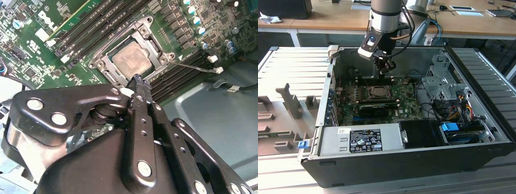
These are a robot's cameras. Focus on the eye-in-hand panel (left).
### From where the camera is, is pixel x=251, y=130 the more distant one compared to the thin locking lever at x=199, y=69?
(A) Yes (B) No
B

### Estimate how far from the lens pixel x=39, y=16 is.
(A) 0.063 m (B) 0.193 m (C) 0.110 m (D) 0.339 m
B

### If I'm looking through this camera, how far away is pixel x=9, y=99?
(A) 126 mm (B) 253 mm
B

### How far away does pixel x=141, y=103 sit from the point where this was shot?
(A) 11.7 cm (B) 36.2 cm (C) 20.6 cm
A

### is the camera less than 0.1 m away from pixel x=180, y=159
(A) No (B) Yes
B

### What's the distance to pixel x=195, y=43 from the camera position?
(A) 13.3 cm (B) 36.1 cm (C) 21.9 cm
C

